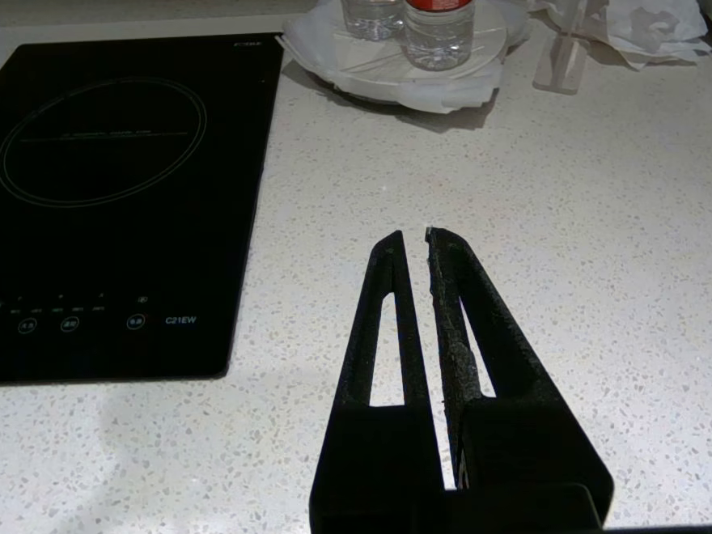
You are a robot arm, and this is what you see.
What's the spatial distance between the surface at (254,99) and the counter at pixel (632,290)? Use centimetres. Roughly is fine.
39
Who is nearer to the camera, the surface at (557,234) or the surface at (575,354)?
surface at (575,354)
Which of the surface at (435,141) and the surface at (229,384) is at the front, depth-wise?
surface at (229,384)
Less than 65 cm between the lens and the counter at pixel (632,290)? Yes or no?
Yes.
